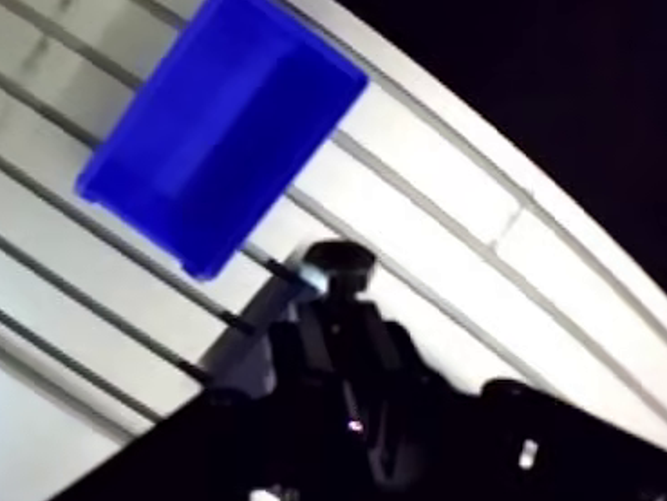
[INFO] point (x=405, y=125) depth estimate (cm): 47.6
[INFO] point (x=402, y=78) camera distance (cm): 46.7
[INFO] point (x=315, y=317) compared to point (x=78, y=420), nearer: point (x=315, y=317)
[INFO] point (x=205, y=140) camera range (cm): 45.8
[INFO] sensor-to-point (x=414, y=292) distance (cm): 51.2
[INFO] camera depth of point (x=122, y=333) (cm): 48.5
